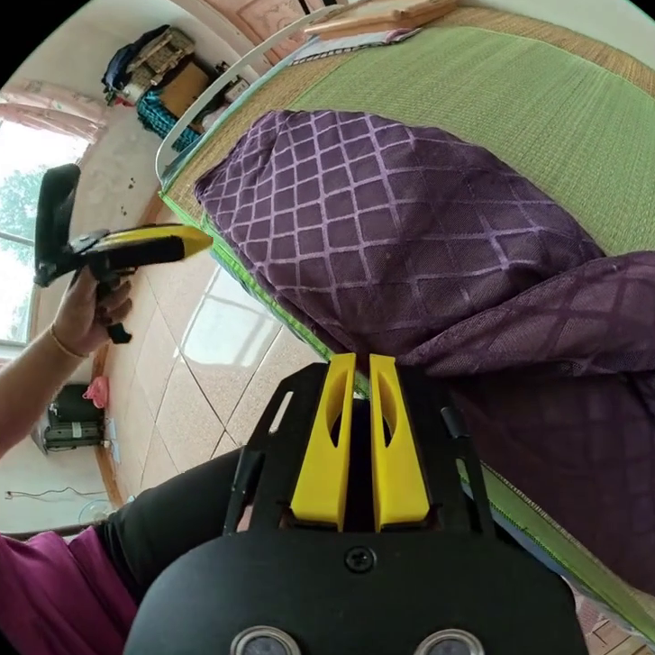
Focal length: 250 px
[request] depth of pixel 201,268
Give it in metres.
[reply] 1.354 meters
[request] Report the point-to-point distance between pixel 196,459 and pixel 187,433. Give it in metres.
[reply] 0.158 meters
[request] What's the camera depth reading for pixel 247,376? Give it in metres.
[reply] 0.978 meters
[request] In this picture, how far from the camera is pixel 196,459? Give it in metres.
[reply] 1.060 meters
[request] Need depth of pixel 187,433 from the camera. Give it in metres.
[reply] 1.154 meters
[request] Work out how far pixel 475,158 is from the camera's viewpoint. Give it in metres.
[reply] 0.178 meters
